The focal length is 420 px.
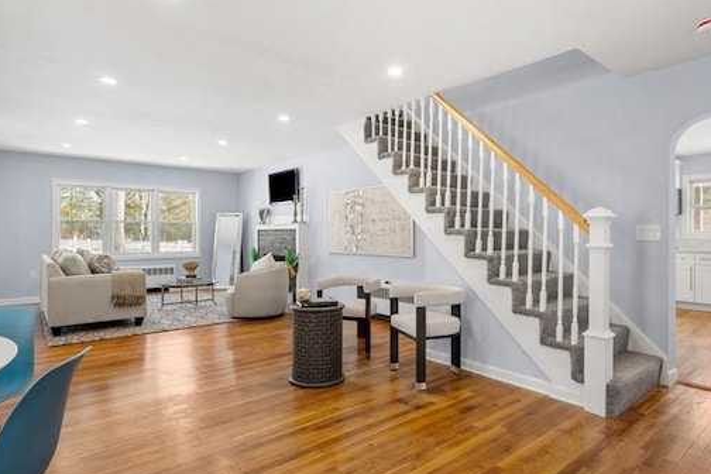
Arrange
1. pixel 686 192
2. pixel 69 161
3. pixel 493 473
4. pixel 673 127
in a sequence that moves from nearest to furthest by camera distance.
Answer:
pixel 493 473, pixel 673 127, pixel 686 192, pixel 69 161

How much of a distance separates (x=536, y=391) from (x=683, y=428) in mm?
888

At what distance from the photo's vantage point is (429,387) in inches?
128

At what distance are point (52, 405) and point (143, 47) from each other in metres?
2.65

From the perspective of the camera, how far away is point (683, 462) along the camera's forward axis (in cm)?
214

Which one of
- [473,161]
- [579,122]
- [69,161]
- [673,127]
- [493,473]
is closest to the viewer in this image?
[493,473]

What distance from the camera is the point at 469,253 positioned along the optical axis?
11.5 feet

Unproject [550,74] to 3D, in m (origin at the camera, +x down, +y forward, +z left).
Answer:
(-1.43, 3.58, -1.72)

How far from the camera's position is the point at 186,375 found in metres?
3.64

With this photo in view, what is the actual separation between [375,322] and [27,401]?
4787 mm

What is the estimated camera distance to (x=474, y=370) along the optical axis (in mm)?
3581

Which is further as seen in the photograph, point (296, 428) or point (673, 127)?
point (673, 127)

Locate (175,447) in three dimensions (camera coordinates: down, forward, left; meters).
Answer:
(1.17, 2.43, 1.00)

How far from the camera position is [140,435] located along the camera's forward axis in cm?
259

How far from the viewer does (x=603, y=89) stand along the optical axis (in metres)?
3.51

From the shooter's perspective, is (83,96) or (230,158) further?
(230,158)

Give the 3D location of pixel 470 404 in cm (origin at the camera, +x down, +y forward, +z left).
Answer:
(116, 291, -80)

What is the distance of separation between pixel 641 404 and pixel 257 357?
125 inches

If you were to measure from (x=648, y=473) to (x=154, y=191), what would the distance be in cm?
894

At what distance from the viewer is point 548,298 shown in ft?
11.1

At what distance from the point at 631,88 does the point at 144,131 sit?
568 cm

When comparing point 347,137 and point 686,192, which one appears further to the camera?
point 686,192

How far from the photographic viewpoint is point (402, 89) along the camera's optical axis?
377cm
